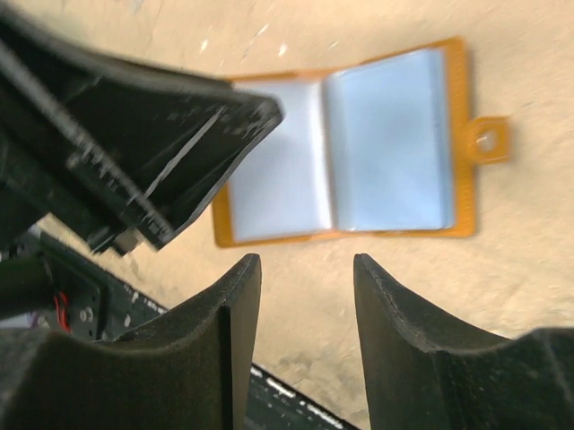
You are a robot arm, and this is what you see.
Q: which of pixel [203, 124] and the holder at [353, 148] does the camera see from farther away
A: the holder at [353, 148]
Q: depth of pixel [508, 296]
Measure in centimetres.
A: around 19.9 centimetres
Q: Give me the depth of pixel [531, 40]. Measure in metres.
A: around 0.180 metres
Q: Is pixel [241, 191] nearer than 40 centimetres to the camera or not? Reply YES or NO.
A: YES
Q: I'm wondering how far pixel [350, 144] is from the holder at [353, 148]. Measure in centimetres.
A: around 0.3 centimetres
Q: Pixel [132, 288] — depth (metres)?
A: around 0.382 metres
